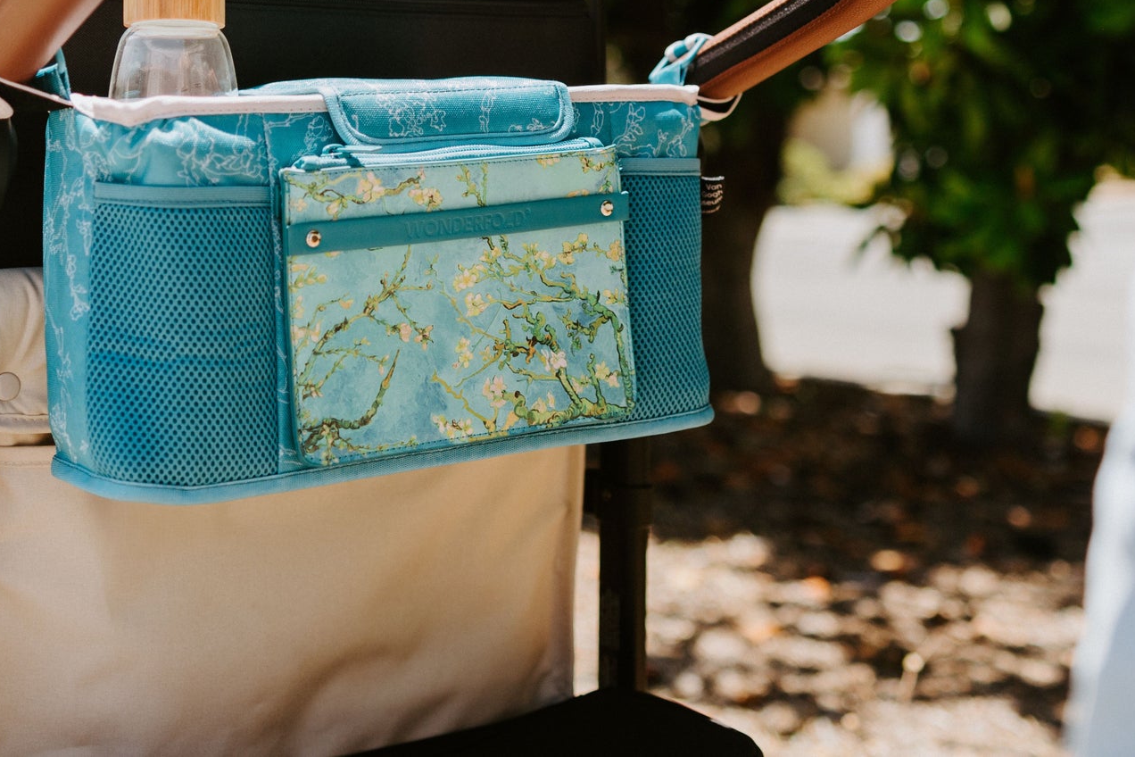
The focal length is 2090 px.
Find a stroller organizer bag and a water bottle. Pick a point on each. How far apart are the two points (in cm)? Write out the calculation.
Stroller organizer bag: at (365, 277), depth ≈ 106.8 cm
Water bottle: at (172, 36), depth ≈ 113.0 cm
Difference in the image plane ≈ 16.5 cm
Depth difference = 113.0 - 106.8 = 6.2 cm
Distance = √(difference in the image plane² + depth difference²) = √(16.5² + 6.2²) = 17.6 cm
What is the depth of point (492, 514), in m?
1.291
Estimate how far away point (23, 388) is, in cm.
111.0
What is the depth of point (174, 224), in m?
1.037
